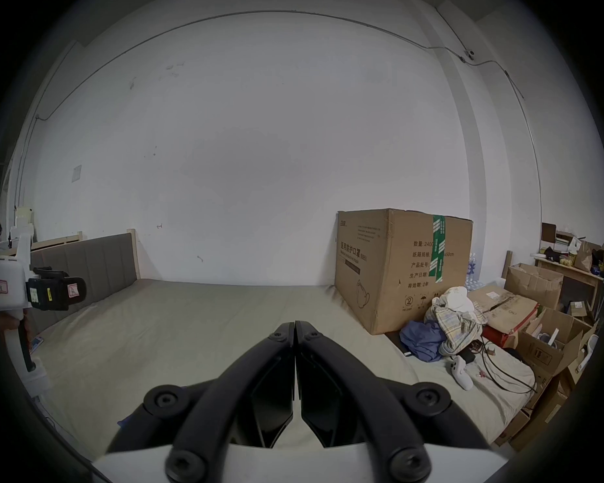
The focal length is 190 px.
**Question:** Which is closer to where the photo was taken from, the surface at column 291, row 206 or the surface at column 443, row 233?
**Answer:** the surface at column 443, row 233

**Question:** the camera and the surface at column 237, row 112 more than 50cm apart? (Y/N)
**Answer:** Y

**Question:** From where the camera sits, does the surface at column 195, row 288 lie nearer than the surface at column 221, row 306? (Y/N)
**Answer:** N

**Question:** Could you estimate how far the surface at column 205, row 129 is from the camera?
**Answer:** 102.7cm

**Question:** Work out how far the surface at column 266, row 301 is from the camera's viewpoint.
**Answer:** 95.1cm

**Question:** dist the surface at column 266, row 301 to the surface at column 443, row 233?
**Answer:** 92.2cm

**Question:** Give an estimate of the distance between the surface at column 205, row 129 and the surface at column 221, row 306.
**Answer:** 116.2cm

